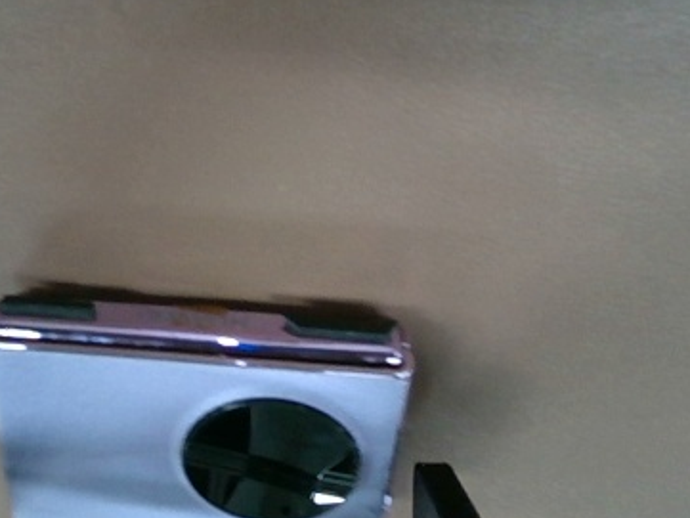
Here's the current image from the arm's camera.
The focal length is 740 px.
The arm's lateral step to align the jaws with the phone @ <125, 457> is 12 mm left.
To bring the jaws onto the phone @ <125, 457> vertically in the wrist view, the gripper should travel 17 mm up.
